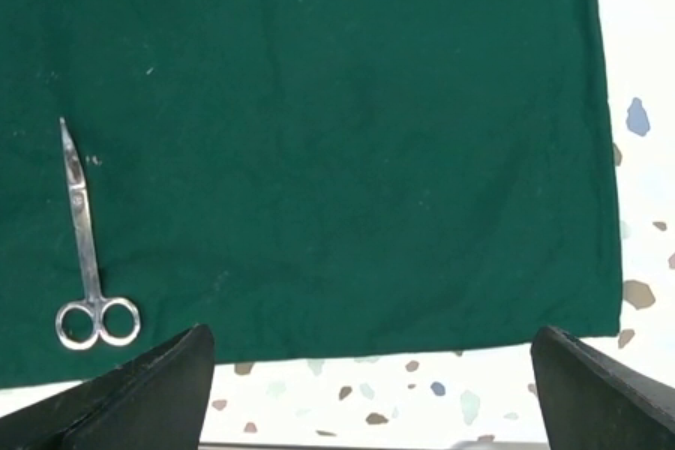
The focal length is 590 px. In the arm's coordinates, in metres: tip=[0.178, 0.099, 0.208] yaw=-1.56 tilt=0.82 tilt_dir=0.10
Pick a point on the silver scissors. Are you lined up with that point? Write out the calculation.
Silver scissors: pixel (93, 303)
Where the gripper would land if lowered straight down: (407, 281)
Offset right in the picture ≈ -0.190 m
Offset up in the picture ≈ -0.014 m
Picture right, in the arm's axes = (cos(yaw), sin(yaw)) = (cos(-1.56), sin(-1.56)) = (0.011, -1.000)
Picture up, in the arm's axes = (-sin(yaw), cos(yaw)) = (1.000, 0.011)
Move = offset right × picture right + offset up × picture up = -0.190 × (0.011, -1.000) + (-0.014) × (1.000, 0.011) = (-0.016, 0.190) m
Goal = tip + move = (0.178, 0.099) + (-0.016, 0.190) = (0.162, 0.289) m
Distance to move = √((-0.016)² + 0.190²) = 0.191 m
Lined up (within 0.02 m)? 0.191 ≥ 0.02, so no
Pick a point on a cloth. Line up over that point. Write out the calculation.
Cloth: pixel (333, 108)
Where the gripper would land if lowered straight down: (407, 281)
Offset right in the picture ≈ -0.042 m
Offset up in the picture ≈ 0.098 m
Picture right, in the arm's axes = (cos(yaw), sin(yaw)) = (cos(-1.56), sin(-1.56)) = (0.011, -1.000)
Picture up, in the arm's axes = (-sin(yaw), cos(yaw)) = (1.000, 0.011)
Move = offset right × picture right + offset up × picture up = -0.042 × (0.011, -1.000) + 0.098 × (1.000, 0.011) = (0.098, 0.043) m
Goal = tip + move = (0.178, 0.099) + (0.098, 0.043) = (0.276, 0.142) m
Distance to move = √(0.098² + 0.043²) = 0.107 m
Lined up already (within 0.02 m)? 0.107 ≥ 0.02, so no
